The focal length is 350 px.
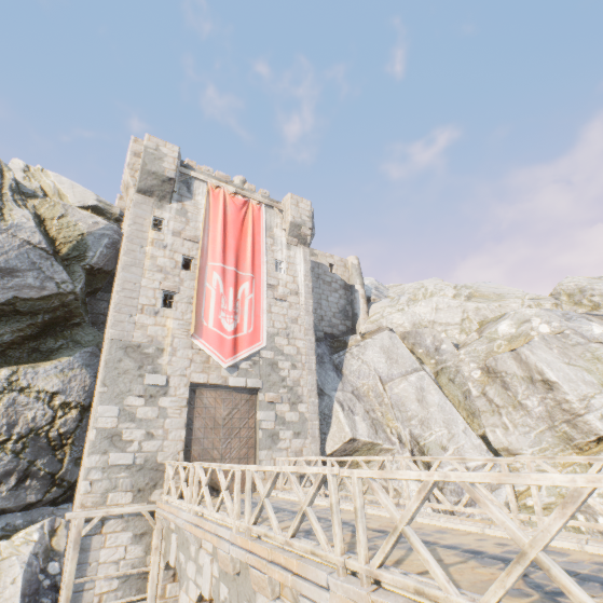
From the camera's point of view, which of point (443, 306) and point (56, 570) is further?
point (443, 306)

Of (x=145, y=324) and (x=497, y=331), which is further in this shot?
(x=497, y=331)

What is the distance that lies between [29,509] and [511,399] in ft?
68.7

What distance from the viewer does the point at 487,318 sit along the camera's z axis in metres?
22.5

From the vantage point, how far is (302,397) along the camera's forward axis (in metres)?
15.6

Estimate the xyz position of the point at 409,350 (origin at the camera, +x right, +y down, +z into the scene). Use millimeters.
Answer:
(6685, 3034, 21612)

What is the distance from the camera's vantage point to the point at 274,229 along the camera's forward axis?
18.4m

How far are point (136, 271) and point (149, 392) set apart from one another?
4.72 m

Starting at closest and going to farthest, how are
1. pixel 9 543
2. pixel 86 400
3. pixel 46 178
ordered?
1. pixel 9 543
2. pixel 86 400
3. pixel 46 178

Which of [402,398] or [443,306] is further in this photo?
[443,306]

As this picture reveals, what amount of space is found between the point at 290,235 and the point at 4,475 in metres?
14.8

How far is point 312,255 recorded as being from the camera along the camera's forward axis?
23611 mm

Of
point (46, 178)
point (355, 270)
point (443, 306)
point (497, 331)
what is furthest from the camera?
point (355, 270)

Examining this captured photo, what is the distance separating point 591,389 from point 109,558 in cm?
2046

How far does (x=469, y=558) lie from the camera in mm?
4846

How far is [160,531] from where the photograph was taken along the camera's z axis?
1068 centimetres

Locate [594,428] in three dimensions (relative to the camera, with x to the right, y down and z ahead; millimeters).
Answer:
(12615, 5493, 15097)

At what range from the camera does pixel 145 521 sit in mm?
10715

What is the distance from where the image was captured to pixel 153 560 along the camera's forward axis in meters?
10.3

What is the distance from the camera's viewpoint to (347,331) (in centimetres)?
2285

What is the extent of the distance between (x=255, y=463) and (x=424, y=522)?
799 cm

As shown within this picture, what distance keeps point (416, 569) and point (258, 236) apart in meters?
15.1

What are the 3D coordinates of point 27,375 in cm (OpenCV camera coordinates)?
(-916, 249, 1122)
